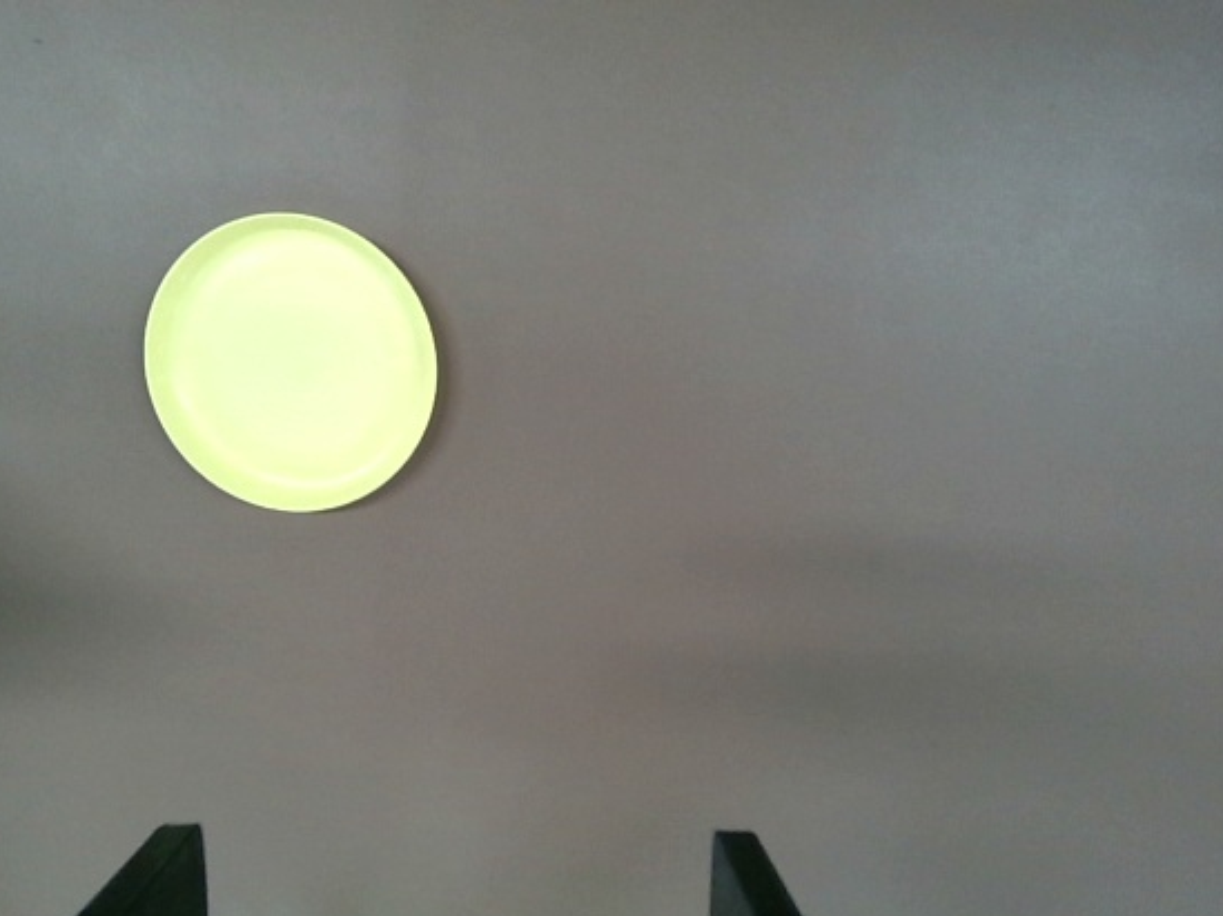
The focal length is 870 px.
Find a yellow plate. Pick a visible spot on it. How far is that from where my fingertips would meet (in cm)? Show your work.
Where the fingertips would meet: at (467, 852), depth ≈ 16.4 cm
Yellow plate: at (288, 344), depth ≈ 55.3 cm
Forward = object depth - fingertip depth = 55.3 - 16.4 = 38.9 cm
Right of the fingertips ≈ -14.1 cm
Down from the fingertips ≈ -18.4 cm
Straight-line distance = sqrt(forward^2 + right^2 + down^2) = sqrt(38.9^2 + (-14.1)^2 + (-18.4)^2) = 45.3 cm
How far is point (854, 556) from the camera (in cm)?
58.3
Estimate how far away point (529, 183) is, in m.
0.526
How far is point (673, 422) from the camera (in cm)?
56.3
